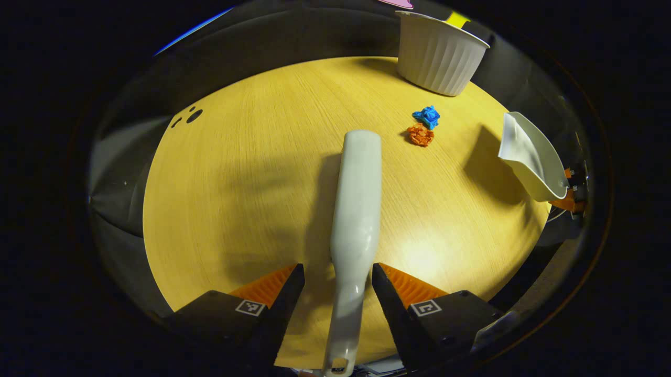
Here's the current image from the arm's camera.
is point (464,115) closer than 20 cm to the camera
No
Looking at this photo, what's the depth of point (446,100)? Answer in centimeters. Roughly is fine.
Approximately 26 cm.
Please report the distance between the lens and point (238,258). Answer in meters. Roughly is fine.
Looks like 0.15 m.
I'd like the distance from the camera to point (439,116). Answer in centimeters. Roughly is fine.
Maybe 21 cm.
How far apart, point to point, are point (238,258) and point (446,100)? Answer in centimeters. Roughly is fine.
They're about 49 cm apart.
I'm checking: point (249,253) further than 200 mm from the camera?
No
